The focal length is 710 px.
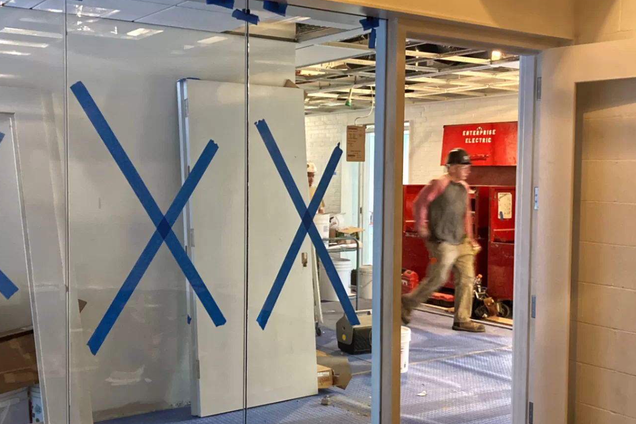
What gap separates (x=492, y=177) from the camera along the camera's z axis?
860cm

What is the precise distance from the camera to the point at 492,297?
8302mm

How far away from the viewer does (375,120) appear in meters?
3.29

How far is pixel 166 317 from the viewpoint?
340 centimetres

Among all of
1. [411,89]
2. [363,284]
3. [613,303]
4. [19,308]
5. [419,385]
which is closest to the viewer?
[19,308]

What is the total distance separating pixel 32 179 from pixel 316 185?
1309 mm

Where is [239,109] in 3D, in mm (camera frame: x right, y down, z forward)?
(-447, -581, 4015)

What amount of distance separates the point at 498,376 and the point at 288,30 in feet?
11.4

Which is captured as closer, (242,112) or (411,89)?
(242,112)

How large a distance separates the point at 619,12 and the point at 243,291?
2321mm

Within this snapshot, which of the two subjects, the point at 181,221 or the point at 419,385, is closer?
the point at 181,221

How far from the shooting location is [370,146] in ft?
19.2

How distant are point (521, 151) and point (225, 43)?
1.71m

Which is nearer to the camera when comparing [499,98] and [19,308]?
[19,308]

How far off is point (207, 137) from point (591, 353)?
7.41 feet

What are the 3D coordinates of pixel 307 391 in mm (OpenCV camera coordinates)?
(-65, 1074, 4193)

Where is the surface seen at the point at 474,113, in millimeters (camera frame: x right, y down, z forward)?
(2075, -1315, 9520)

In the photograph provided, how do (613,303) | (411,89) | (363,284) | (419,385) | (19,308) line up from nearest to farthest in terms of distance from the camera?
(19,308) < (613,303) < (363,284) < (419,385) < (411,89)

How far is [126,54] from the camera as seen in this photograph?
10.5 feet

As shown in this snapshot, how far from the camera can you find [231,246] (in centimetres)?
367

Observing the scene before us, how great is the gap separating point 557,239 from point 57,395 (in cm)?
252

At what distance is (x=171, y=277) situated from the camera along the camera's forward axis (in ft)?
11.0

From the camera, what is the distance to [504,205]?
833 cm
